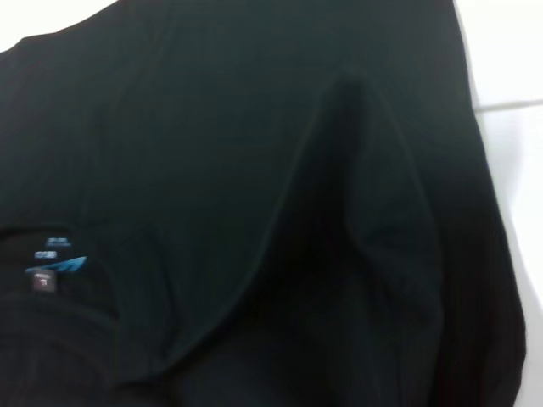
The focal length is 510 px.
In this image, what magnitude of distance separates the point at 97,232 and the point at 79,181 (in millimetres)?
59

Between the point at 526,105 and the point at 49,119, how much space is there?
37.3 cm

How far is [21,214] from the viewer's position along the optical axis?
393mm

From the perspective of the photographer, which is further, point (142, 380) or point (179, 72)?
point (179, 72)

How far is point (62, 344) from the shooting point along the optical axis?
30.9 cm

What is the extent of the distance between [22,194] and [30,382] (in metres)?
0.163

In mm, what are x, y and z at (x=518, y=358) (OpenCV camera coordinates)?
(100, 63, 214)

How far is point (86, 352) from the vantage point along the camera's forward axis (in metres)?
0.300

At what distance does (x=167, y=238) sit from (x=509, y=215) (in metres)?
0.196

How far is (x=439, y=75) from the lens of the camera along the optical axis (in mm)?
310

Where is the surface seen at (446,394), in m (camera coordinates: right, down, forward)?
(0.072, 0.081, 0.221)

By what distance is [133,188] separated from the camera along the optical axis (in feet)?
1.183

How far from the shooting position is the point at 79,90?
0.456 m

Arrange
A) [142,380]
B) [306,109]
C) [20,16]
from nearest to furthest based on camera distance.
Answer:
[142,380], [306,109], [20,16]

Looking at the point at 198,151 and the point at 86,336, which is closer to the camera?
the point at 86,336

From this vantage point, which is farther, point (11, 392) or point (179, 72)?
point (179, 72)

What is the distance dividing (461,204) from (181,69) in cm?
25.1

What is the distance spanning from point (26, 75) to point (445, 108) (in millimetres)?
406

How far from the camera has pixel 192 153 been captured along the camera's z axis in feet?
1.170

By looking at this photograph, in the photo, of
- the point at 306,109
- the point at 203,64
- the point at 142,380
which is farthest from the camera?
the point at 203,64

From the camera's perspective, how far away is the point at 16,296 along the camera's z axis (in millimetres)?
344

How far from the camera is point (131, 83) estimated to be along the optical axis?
16.86 inches

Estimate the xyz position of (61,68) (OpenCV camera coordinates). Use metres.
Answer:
(-0.202, -0.129, 0.487)
